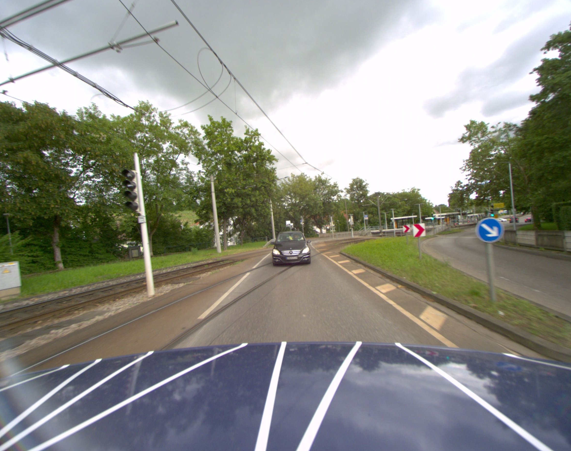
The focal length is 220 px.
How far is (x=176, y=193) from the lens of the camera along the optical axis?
20580 millimetres

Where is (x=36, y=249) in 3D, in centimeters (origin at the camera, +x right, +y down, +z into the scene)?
(-1707, 169, 1508)

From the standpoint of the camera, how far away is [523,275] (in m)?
7.39

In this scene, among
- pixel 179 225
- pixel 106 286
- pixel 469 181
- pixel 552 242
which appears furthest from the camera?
pixel 469 181

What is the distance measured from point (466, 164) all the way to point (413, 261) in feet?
107

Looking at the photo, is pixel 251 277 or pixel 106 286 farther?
pixel 106 286

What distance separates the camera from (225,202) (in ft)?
69.6

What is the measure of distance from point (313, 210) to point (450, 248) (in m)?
29.9

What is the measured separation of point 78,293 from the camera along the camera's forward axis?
8.46 meters

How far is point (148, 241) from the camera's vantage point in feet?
76.2

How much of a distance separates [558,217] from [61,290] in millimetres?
31018

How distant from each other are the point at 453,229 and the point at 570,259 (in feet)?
151

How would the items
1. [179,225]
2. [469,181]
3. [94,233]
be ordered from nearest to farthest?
[94,233] → [179,225] → [469,181]

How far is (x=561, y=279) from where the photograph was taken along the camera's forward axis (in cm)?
668

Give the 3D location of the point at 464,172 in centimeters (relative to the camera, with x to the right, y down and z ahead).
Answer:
(2664, -781, 3344)

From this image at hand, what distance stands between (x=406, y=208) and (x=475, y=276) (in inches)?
3047

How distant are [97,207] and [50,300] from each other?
968cm

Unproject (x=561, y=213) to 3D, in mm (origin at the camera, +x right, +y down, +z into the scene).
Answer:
(19412, -809, 15718)

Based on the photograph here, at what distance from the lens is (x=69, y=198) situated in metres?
14.1

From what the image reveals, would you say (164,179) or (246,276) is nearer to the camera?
(246,276)

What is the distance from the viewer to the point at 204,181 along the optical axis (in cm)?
2002

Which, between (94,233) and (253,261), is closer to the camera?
(253,261)

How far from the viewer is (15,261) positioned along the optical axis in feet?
29.4
